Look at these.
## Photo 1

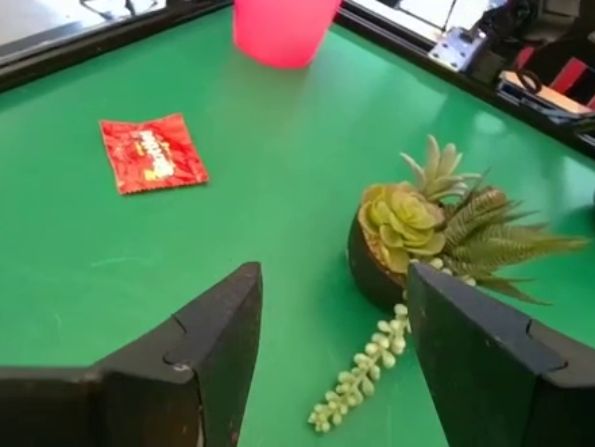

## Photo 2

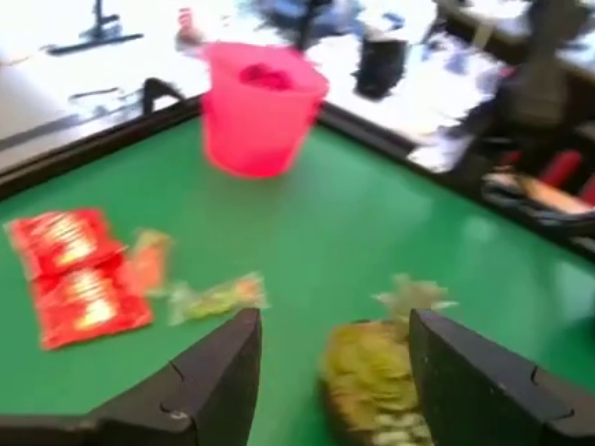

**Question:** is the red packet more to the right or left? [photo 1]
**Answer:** Left.

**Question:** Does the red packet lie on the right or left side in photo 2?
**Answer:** Left.

